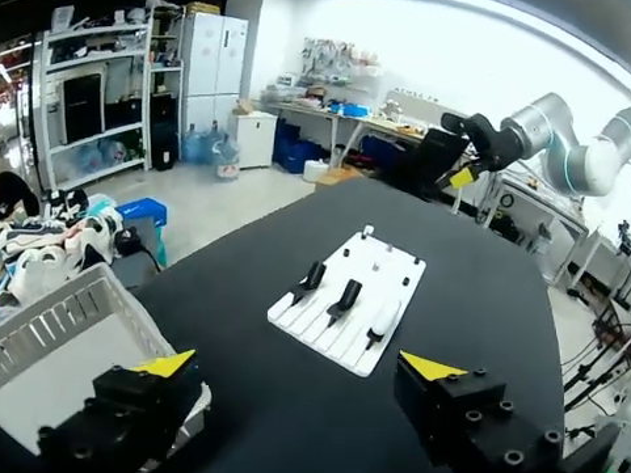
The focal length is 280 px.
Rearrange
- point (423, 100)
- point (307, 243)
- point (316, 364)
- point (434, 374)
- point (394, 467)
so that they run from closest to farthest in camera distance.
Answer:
1. point (434, 374)
2. point (394, 467)
3. point (316, 364)
4. point (307, 243)
5. point (423, 100)

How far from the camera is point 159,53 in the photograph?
2.243m

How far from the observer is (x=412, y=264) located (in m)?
0.511

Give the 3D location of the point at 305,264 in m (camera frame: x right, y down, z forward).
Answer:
(-0.018, 0.047, 0.476)

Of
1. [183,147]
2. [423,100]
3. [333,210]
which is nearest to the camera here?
[333,210]

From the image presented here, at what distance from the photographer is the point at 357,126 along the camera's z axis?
2.768 m

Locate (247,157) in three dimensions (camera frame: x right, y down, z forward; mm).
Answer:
(-742, -877, 2911)

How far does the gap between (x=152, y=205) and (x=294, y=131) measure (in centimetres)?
257.1

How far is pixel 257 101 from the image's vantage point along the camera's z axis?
335.9 cm

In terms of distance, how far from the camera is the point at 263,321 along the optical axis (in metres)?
0.354

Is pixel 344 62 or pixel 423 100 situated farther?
pixel 344 62

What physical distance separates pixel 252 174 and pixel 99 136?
1.765 metres

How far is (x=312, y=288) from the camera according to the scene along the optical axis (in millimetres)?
395

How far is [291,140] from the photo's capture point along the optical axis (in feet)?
10.698

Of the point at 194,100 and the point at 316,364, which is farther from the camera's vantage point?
the point at 194,100

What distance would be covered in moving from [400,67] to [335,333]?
129.54 inches

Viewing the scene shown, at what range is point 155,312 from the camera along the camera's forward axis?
33.0cm

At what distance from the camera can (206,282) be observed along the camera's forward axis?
15.72 inches

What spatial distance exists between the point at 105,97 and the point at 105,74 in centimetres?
29.3

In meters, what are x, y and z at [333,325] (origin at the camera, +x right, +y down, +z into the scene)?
(0.025, 0.119, 0.357)

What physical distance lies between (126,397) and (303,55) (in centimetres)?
410.3

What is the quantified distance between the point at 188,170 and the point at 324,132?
1.709 meters
